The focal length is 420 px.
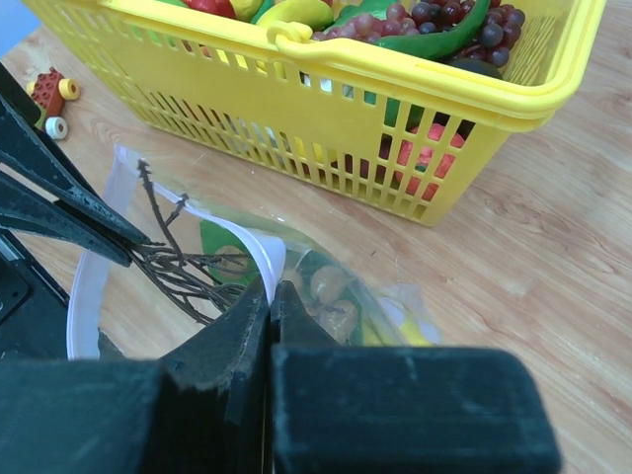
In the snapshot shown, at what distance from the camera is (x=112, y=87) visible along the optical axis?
44.0 cm

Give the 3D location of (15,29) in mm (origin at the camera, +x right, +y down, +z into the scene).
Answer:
(-469, -324, 624)

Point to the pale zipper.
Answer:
(266, 252)

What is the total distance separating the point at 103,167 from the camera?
507 mm

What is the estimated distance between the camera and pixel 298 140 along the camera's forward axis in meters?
0.379

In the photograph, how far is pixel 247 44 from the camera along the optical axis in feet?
0.817

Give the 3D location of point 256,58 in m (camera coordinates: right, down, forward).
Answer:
(-0.041, -0.121, 0.283)

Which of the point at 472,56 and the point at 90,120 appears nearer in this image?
the point at 472,56

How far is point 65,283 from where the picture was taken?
17.77 inches

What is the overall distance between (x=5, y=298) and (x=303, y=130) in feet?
1.235

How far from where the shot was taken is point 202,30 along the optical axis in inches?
10.06

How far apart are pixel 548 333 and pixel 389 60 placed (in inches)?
11.94

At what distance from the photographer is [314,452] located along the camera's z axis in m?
0.029

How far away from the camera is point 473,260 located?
426mm

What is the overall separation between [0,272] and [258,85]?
37.8 centimetres

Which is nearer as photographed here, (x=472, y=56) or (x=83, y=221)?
(x=83, y=221)

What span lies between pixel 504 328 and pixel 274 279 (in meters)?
0.335

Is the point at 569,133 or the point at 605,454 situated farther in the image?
the point at 569,133
